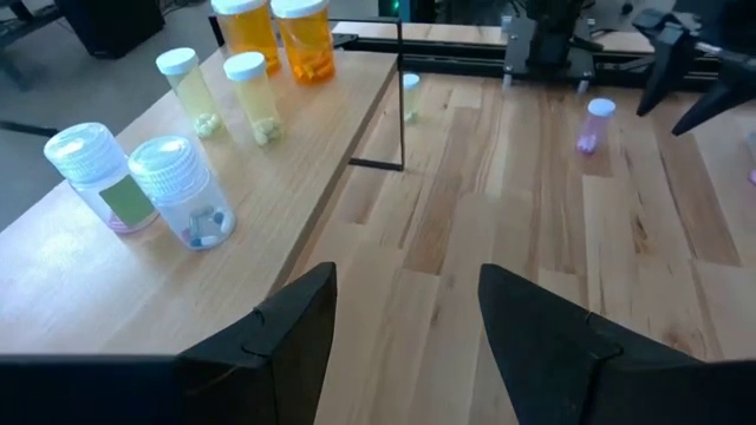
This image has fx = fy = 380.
After rotating the image a quarter turn to the right, would the yellowish bottle seen at (245, 65) sit above or below the pink bottle seen at (603, 106)?
(1) below
(2) above
(2) above
Reading the picture like a line of English text, which of the pink bottle seen at (603, 106) or the yellowish bottle seen at (245, 65) would you reach first?
(1) the pink bottle
(2) the yellowish bottle
(2) the yellowish bottle
Stretching a string straight from the camera to each, which of the pink bottle seen at (603, 106) or the yellowish bottle seen at (245, 65) needs more string?
(1) the yellowish bottle
(2) the pink bottle
(2) the pink bottle
Towing the pink bottle seen at (603, 106) and the yellowish bottle seen at (245, 65) away from the lens together, is the yellowish bottle seen at (245, 65) the trailing one?
(1) yes
(2) no
(1) yes
